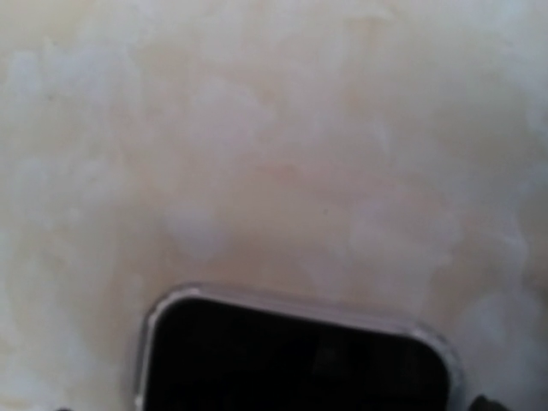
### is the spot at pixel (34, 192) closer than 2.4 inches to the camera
No.

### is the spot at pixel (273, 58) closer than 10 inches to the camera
Yes.

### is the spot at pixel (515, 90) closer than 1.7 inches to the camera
No.

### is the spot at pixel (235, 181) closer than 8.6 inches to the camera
Yes.

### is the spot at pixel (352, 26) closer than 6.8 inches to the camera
Yes.

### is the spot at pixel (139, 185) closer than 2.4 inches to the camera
No.

